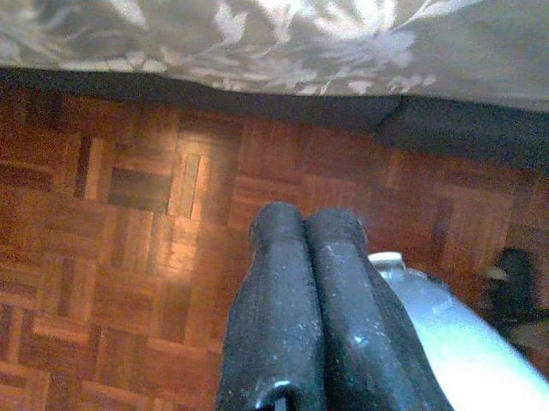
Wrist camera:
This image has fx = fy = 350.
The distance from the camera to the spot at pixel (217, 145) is 71 cm.
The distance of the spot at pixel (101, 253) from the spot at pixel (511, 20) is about 78 cm.
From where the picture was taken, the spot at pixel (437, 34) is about 26 cm away.
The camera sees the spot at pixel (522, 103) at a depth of 35 cm.
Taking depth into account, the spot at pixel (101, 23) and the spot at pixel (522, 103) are 41 cm apart.
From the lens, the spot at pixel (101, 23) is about 30 cm away.
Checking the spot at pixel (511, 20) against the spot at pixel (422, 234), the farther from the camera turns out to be the spot at pixel (422, 234).
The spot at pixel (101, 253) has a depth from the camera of 75 cm.
